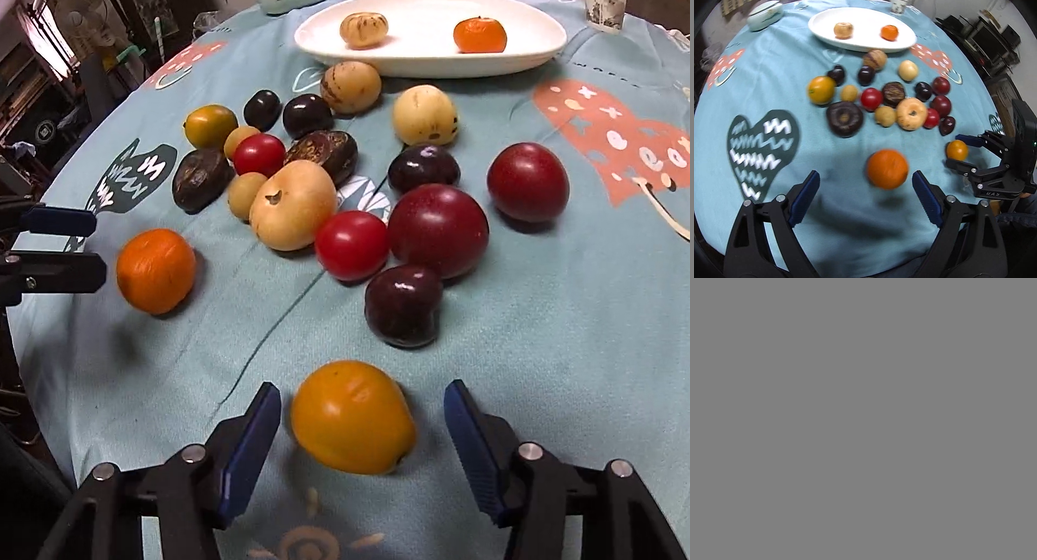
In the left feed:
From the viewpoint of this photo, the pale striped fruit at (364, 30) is 9.2 inches away.
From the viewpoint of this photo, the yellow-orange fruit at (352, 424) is 3.6 inches away.
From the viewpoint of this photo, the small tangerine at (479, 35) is 7.5 inches away.
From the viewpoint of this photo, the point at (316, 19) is 10.9 inches away.
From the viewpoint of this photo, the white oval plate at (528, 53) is 6.4 inches away.
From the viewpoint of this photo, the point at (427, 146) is 5.9 inches away.
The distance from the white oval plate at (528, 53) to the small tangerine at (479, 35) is 2.0 inches.
